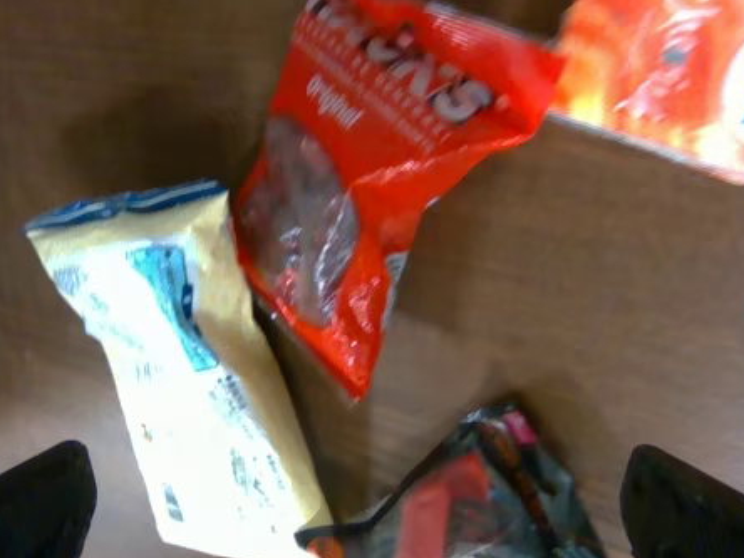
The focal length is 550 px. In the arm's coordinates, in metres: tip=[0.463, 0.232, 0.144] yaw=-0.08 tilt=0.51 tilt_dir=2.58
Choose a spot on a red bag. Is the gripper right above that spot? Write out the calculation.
Red bag: at (418, 87)
Where the gripper would land: (516, 294)
Gap right in the image: about -0.029 m
Gap up in the image: about 0.079 m
Image right, in the arm's axes = (cos(yaw), sin(yaw)) = (cos(-0.08), sin(-0.08)) = (0.997, -0.080)
Image up, in the arm's axes = (-sin(yaw), cos(yaw)) = (0.080, 0.997)
Move = gap right * image right + gap up * image up = -0.029 * (0.997, -0.080) + 0.079 * (0.080, 0.997) = (-0.023, 0.081) m
Target = tip + move = (0.463, 0.232) + (-0.023, 0.081) = (0.440, 0.313) m
Distance to move = sqrt((-0.023)^2 + 0.081^2) = 0.084 m
Lined up (within 0.02 m)? 0.084 >= 0.02, so no
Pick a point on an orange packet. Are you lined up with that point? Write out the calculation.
Orange packet: at (704, 51)
Where the gripper would land: (516, 294)
Gap right in the image: about 0.054 m
Gap up in the image: about 0.087 m
Image right, in the arm's axes = (cos(yaw), sin(yaw)) = (cos(-0.08), sin(-0.08)) = (0.997, -0.080)
Image up, in the arm's axes = (-sin(yaw), cos(yaw)) = (0.080, 0.997)
Move = gap right * image right + gap up * image up = 0.054 * (0.997, -0.080) + 0.087 * (0.080, 0.997) = (0.061, 0.082) m
Target = tip + move = (0.463, 0.232) + (0.061, 0.082) = (0.524, 0.314) m
Distance to move = sqrt(0.061^2 + 0.082^2) = 0.102 m
Lined up (within 0.02 m)? 0.102 >= 0.02, so no
